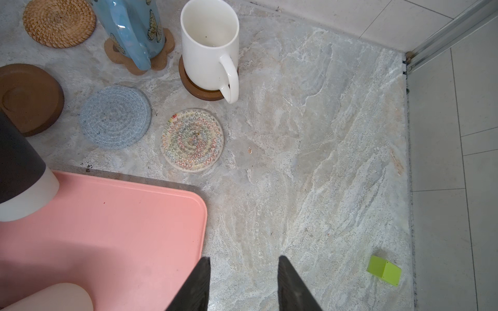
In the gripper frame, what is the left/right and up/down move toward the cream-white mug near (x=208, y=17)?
left 1.8 inches, up 6.2 inches
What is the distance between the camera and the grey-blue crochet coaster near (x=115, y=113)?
11.4 inches
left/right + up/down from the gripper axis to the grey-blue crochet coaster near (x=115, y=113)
left 8.0 inches, up 1.2 inches
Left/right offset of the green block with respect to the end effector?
right 9.5 inches
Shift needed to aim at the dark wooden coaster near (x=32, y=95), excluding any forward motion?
left 12.6 inches, up 2.3 inches
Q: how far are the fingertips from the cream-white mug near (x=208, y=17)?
12.6 inches
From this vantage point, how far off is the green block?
11.6 inches
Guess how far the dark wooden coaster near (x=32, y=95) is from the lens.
10.7 inches
